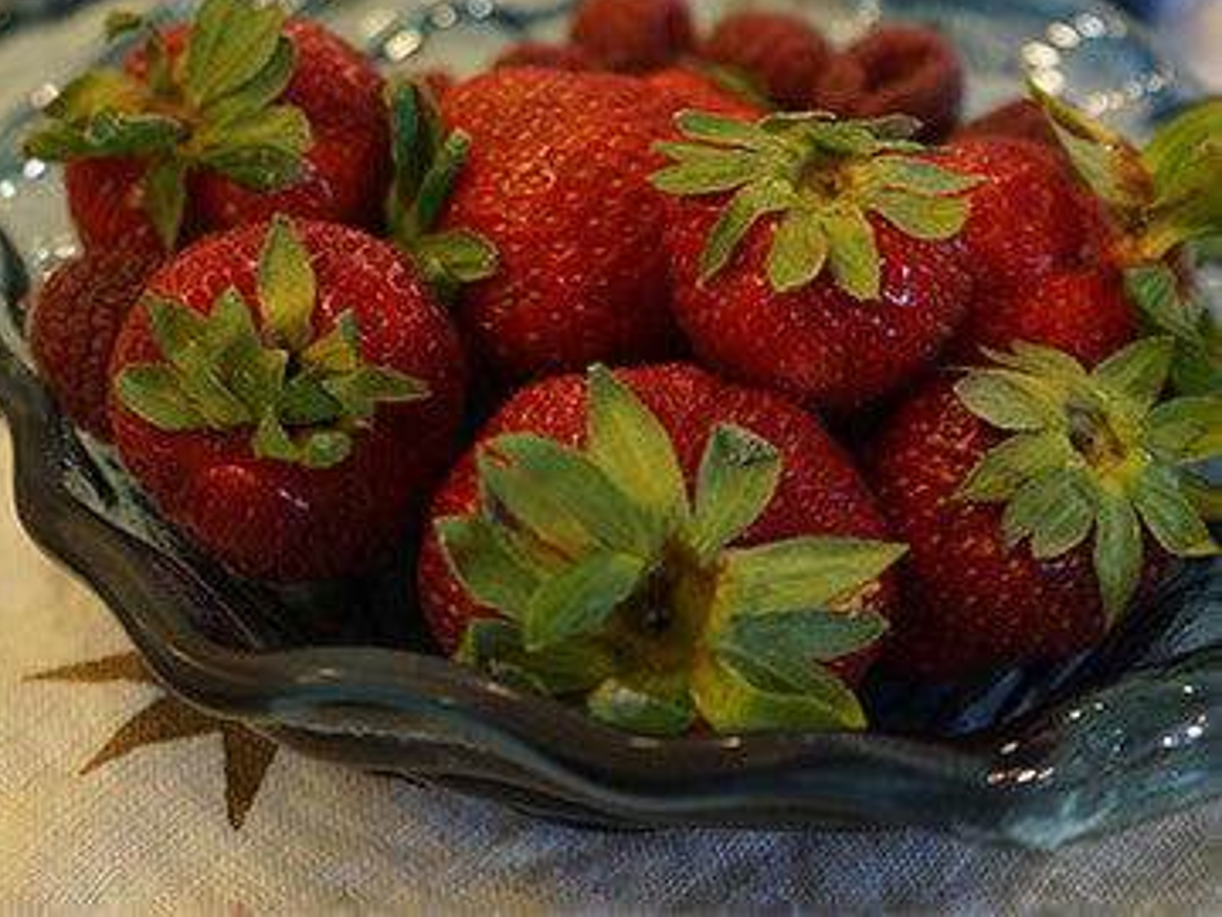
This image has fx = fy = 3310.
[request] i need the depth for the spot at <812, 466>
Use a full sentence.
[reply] In this image, the depth of the spot at <812, 466> is roughly 31.4 cm.
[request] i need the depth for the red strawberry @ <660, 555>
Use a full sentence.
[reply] In this image, the depth of the red strawberry @ <660, 555> is roughly 30.3 cm.
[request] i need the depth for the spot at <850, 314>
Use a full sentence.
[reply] In this image, the depth of the spot at <850, 314> is roughly 32.1 cm.
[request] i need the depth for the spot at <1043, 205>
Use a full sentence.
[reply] In this image, the depth of the spot at <1043, 205> is roughly 33.9 cm.
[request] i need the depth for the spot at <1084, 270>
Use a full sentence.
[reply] In this image, the depth of the spot at <1084, 270> is roughly 33.6 cm.
